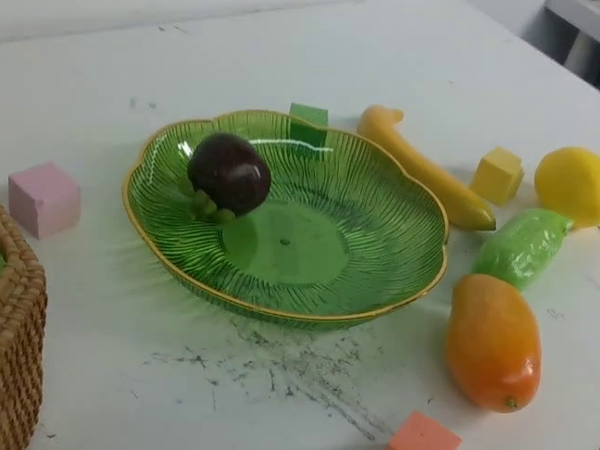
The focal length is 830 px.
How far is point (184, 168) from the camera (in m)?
0.667
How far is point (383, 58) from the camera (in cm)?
96.4
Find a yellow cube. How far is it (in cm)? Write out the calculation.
Location: (497, 174)
Edge pixels: (478, 166), (519, 186)
Span in pixels = sqrt((519 - 478)^2 + (186 - 166)^2) = 46 px
Actual span: about 4.3 cm
Distance from the camera = focal length * actual span / span in pixels = 830 * 4.3 / 46 = 77.6 cm
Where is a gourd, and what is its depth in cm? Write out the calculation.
Location: (523, 245)
Edge pixels: (499, 229), (547, 265)
Span in pixels = sqrt((547 - 499)^2 + (265 - 229)^2) = 60 px
Actual span: about 4.9 cm
Distance from the camera = focal length * actual span / span in pixels = 830 * 4.9 / 60 = 67.8 cm
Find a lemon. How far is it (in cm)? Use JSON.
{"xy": [577, 186], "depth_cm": 75.7}
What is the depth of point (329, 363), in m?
0.590
